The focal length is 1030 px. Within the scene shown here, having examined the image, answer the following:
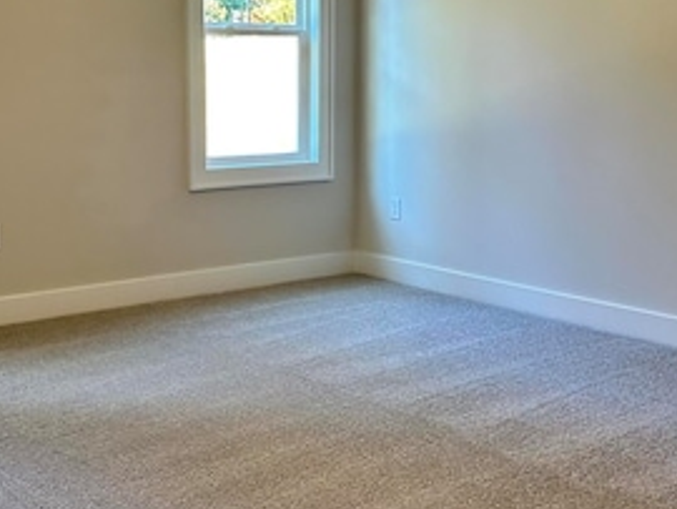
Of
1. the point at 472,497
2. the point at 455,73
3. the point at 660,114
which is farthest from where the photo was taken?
the point at 455,73

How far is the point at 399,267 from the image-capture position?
5.59 metres

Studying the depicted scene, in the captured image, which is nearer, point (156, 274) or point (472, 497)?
point (472, 497)

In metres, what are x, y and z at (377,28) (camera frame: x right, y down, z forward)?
(0.21, -1.22, 5.53)

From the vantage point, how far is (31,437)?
3253 millimetres

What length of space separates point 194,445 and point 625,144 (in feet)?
7.71

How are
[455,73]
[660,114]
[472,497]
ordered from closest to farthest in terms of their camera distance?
[472,497] → [660,114] → [455,73]

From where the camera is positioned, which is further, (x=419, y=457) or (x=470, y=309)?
(x=470, y=309)

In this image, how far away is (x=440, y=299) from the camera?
5.20m

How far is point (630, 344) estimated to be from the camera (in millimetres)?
4427

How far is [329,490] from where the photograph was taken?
2.91 meters

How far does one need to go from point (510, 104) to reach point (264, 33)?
134 cm

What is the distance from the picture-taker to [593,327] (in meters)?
4.67

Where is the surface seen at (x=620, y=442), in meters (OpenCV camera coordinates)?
(0.89, 0.59, 3.30)

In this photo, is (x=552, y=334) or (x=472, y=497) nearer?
(x=472, y=497)

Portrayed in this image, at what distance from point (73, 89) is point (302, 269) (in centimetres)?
163

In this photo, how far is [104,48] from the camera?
4.74 meters

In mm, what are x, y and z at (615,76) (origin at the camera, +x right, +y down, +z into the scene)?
(1190, -768, 4449)

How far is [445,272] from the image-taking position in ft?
17.5

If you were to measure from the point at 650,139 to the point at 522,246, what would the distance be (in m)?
0.85

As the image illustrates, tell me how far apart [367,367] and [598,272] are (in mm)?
1267

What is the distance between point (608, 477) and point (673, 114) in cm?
185

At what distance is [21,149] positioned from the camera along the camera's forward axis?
4557 millimetres
